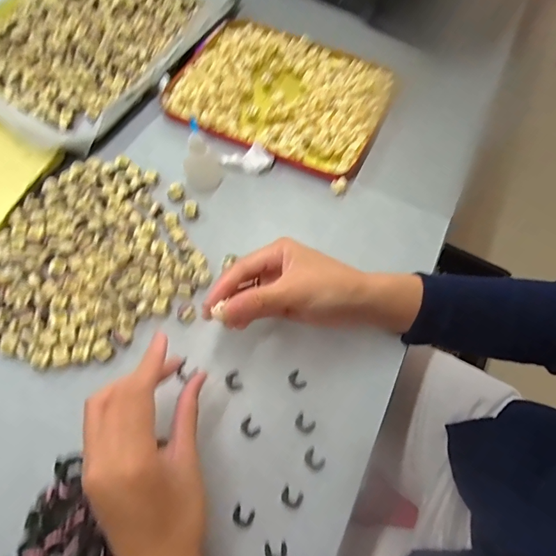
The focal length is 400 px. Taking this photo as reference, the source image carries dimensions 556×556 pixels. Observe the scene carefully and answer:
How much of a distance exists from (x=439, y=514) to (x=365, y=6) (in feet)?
2.130

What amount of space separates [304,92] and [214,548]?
486 mm

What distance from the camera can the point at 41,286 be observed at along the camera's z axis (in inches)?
14.41

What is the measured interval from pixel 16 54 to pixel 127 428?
0.508m

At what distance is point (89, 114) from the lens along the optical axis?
1.522 ft

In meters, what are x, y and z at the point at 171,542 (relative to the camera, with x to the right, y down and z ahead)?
(-0.060, 0.148, 0.227)

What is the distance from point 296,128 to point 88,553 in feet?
1.447

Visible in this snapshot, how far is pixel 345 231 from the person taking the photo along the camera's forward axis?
42.9 centimetres

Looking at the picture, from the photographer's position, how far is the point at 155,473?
0.221 m

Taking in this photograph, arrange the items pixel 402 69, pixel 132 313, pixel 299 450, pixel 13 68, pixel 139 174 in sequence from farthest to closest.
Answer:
pixel 402 69 > pixel 13 68 > pixel 139 174 > pixel 132 313 > pixel 299 450

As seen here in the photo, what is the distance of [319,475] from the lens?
31.5 centimetres

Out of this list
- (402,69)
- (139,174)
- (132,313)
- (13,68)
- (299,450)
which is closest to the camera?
(299,450)

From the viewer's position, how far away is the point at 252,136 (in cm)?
45.5

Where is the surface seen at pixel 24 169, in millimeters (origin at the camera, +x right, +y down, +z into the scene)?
(-263, -113, 416)

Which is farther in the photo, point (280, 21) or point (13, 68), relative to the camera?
point (280, 21)

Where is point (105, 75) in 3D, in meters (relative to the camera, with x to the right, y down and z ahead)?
(-0.212, -0.249, 0.490)

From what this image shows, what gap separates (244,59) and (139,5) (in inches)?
7.09

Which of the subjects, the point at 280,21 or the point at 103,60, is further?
the point at 280,21

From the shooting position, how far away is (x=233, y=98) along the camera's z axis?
18.90 inches

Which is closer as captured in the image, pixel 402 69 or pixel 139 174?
pixel 139 174

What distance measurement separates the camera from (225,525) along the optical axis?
0.298 meters

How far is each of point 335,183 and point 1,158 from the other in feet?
1.172

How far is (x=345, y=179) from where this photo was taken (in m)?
0.434
